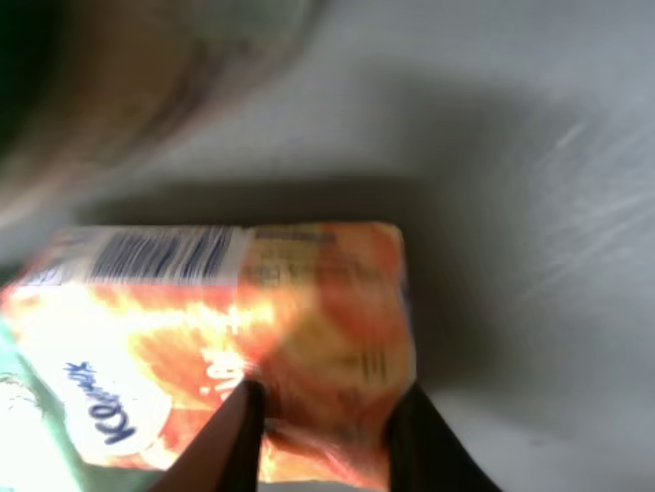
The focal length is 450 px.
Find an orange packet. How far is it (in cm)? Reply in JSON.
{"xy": [155, 314], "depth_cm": 7.6}
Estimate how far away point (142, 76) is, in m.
0.086
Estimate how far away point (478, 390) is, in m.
0.098
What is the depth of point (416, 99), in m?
0.076
